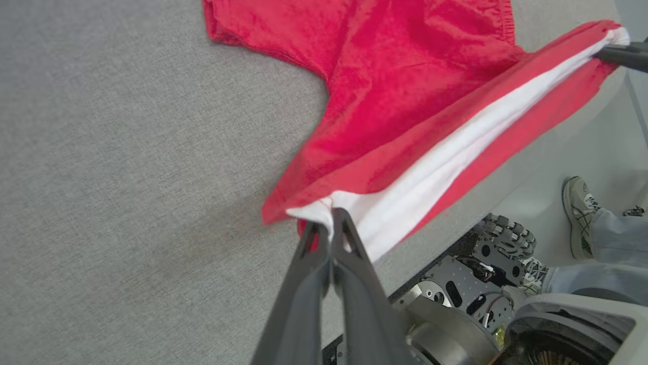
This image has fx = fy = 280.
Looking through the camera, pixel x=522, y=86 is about 17.5 centimeters away.
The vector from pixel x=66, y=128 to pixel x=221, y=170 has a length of 9.8 centimeters.
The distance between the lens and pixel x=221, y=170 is 21.2 centimeters.
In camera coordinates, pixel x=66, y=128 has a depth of 18.1 centimeters.
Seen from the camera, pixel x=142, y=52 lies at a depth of 20.0 centimeters.
